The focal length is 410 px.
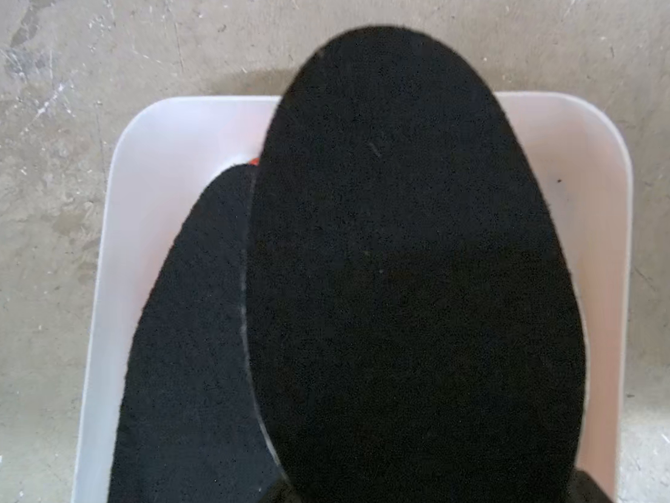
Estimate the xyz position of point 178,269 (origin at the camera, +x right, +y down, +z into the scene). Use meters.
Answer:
(-0.057, 0.007, 0.174)

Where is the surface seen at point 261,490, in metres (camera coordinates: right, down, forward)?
(-0.024, 0.080, 0.153)

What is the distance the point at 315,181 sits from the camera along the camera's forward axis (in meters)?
0.093

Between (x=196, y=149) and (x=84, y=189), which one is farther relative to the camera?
(x=84, y=189)

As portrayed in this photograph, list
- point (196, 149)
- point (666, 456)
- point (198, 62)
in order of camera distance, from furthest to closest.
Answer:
point (198, 62)
point (196, 149)
point (666, 456)

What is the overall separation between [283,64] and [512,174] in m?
0.150

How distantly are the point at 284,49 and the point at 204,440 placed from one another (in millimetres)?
162

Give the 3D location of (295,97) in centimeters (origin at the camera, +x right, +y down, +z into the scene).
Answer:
(-0.7, -3.1, 9.4)

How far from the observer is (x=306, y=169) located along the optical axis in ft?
0.307

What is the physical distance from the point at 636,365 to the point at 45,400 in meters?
0.275

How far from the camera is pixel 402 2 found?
0.611ft

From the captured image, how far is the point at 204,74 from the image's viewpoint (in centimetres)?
22.3

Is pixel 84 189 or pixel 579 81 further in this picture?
pixel 84 189

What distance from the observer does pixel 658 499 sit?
0.126 m

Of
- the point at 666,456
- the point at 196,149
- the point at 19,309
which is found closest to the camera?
the point at 666,456

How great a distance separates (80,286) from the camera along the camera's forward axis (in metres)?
0.238

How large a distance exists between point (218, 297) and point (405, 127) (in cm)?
10.2

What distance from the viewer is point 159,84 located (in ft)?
0.763

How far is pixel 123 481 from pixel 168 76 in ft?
0.565

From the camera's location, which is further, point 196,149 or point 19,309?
point 19,309

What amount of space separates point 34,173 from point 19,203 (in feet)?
0.055

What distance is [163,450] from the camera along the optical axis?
0.558 ft

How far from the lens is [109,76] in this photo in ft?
0.804
